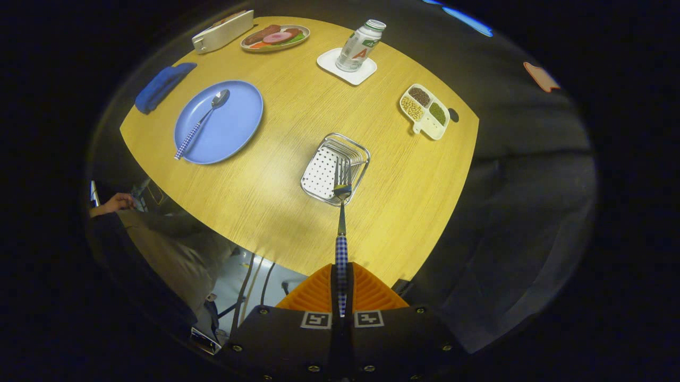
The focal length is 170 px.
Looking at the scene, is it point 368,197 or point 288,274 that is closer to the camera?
point 368,197

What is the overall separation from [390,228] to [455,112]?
0.466 m

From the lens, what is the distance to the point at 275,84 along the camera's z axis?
0.288 m

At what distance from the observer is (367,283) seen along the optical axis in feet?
0.346

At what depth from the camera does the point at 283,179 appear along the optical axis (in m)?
0.315

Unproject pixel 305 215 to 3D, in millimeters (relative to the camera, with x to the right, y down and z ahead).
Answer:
(-75, 39, 333)

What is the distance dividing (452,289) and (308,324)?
458mm

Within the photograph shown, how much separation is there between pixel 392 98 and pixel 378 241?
403 millimetres

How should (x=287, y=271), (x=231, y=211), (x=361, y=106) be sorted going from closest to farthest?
(x=231, y=211), (x=361, y=106), (x=287, y=271)

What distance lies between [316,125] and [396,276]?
46.5cm

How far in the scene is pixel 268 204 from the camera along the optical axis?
312 millimetres

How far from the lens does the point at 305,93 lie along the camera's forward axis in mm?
306

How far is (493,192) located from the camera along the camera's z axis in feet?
1.252

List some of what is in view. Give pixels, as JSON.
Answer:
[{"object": "wire cutlery holder", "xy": [329, 168]}, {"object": "checked-handled steel fork", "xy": [341, 212]}]

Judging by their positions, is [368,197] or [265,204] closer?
[265,204]

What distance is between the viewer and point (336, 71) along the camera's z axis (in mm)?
309

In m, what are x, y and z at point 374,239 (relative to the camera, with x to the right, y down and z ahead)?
(0.069, 0.107, 0.381)

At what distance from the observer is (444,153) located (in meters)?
0.414
